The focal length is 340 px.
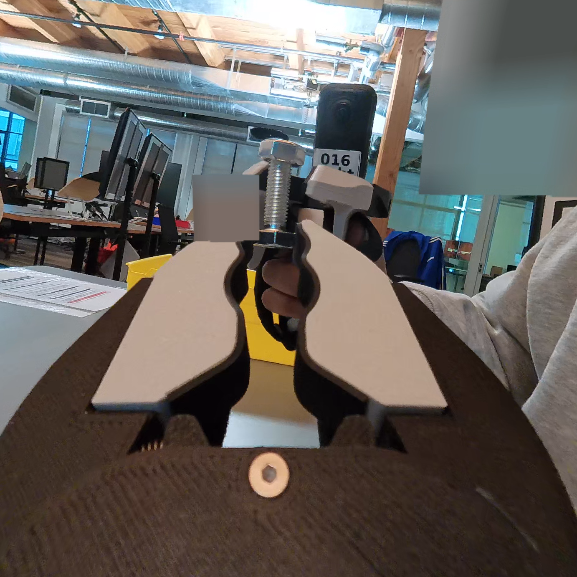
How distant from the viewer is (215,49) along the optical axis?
4.29 meters

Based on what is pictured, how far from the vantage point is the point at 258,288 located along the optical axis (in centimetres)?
24.4

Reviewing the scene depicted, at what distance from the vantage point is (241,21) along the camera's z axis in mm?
3640

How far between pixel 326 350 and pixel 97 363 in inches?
1.92

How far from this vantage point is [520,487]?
0.06 m

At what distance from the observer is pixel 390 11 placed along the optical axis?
2.27 m

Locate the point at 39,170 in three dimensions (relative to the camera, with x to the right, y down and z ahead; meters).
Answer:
(-2.435, -1.158, 3.041)

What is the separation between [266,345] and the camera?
0.49 meters

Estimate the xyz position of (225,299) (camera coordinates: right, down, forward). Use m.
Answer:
(-0.017, 0.002, 0.088)

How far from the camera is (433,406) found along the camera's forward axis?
0.07m

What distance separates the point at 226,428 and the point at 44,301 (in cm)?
43.4

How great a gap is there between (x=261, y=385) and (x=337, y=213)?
307 millimetres

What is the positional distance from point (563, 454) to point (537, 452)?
24.3cm

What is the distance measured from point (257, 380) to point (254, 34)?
4.79 metres

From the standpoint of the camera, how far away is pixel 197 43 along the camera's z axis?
4.02 meters

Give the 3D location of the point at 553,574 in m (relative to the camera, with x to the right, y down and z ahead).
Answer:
(0.032, 0.034, 0.047)

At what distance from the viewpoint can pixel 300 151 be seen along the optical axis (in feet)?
0.42
